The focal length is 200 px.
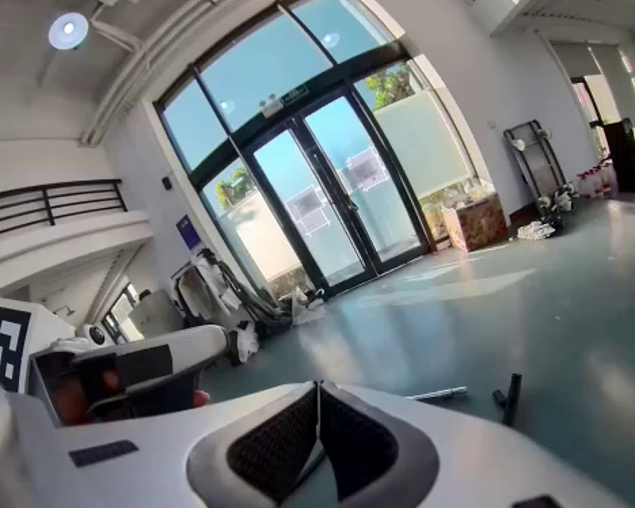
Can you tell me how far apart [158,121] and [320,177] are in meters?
2.874

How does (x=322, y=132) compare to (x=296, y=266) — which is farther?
(x=296, y=266)

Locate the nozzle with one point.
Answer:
(510,398)

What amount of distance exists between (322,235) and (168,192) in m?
2.348

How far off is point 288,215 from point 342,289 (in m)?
1.294

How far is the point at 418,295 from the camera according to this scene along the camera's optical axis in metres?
1.804

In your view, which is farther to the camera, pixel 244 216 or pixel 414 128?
pixel 244 216

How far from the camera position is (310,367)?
1.603 meters

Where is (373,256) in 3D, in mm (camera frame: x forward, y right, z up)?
(2720, 757, -20)

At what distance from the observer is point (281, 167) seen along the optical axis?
2671 millimetres

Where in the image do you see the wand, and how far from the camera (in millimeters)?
(438, 395), 772 millimeters

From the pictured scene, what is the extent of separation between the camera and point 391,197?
253.9cm

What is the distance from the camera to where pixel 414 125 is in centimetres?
229.7

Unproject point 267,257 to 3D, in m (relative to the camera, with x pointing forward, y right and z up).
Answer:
(3.027, -0.737, -0.044)

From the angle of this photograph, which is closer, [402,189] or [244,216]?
[402,189]

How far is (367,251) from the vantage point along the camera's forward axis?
2721 millimetres

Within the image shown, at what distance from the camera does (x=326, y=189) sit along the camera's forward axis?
262.7 centimetres

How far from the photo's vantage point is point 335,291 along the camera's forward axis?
2927mm

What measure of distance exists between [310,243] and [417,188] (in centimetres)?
159.7
